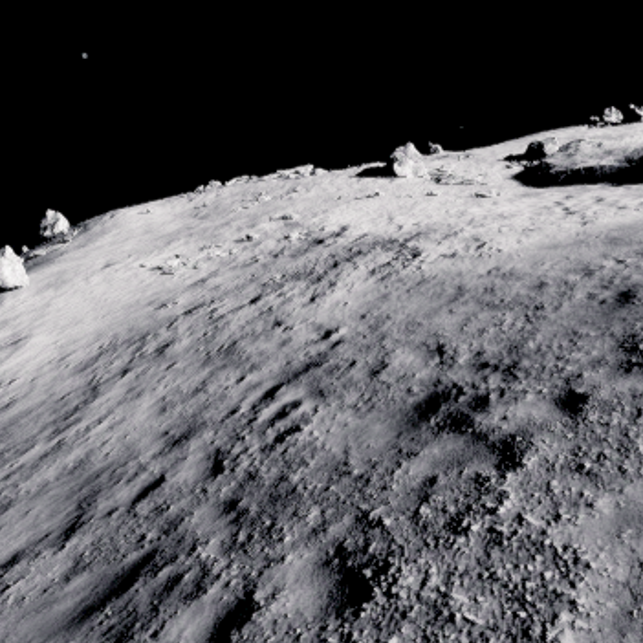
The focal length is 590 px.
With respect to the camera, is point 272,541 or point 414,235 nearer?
point 272,541

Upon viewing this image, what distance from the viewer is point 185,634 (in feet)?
17.3

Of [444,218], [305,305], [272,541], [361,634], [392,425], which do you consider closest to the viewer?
[361,634]

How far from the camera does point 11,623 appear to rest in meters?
6.62

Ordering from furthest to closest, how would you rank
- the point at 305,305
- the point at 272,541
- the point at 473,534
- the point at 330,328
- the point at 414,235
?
the point at 414,235 > the point at 305,305 > the point at 330,328 > the point at 272,541 > the point at 473,534

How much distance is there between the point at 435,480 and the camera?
624 cm

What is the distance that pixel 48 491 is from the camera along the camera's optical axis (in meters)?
10.4

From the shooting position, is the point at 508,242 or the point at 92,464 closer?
the point at 92,464

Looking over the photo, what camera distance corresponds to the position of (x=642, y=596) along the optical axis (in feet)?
13.0

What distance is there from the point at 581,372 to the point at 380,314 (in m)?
6.89

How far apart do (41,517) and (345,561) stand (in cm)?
602

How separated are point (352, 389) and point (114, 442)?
4966 mm

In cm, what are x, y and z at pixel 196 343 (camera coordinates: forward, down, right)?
(1658, 50, -351)

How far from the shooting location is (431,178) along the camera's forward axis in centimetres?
4982

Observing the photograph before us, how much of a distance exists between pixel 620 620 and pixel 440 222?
2520 cm

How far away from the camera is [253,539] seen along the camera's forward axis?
644 centimetres

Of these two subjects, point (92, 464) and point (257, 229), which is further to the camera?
point (257, 229)

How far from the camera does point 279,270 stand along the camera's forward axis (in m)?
24.2

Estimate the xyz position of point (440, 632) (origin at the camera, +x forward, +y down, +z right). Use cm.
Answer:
(426, 195, 75)

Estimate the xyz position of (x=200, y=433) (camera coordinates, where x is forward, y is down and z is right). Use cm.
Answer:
(1047, 182, -210)

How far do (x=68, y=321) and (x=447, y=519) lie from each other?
23.4m

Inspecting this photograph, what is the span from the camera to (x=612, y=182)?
39956 millimetres

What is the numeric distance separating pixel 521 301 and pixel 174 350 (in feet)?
31.0
